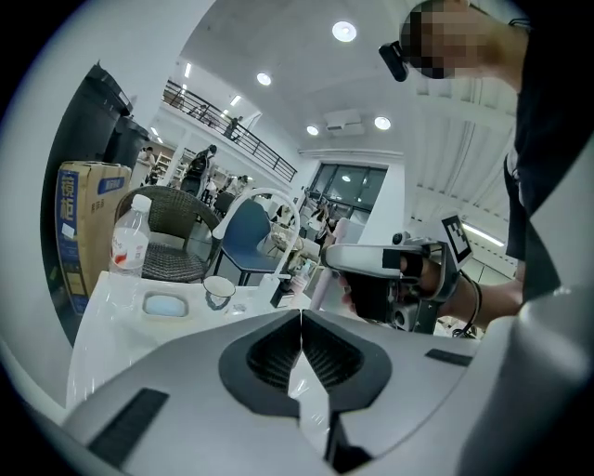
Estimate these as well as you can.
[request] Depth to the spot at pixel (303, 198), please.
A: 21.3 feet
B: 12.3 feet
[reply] A
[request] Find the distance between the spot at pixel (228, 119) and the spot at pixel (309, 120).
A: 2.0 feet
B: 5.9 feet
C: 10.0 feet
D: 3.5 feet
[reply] C
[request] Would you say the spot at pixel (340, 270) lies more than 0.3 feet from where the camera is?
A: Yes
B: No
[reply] A
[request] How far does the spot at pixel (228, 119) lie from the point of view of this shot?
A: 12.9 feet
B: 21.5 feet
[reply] A
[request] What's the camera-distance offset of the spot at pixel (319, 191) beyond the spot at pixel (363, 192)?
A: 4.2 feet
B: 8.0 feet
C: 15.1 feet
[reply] A
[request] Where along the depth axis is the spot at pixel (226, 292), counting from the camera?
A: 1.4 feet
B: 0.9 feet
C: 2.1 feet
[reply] B
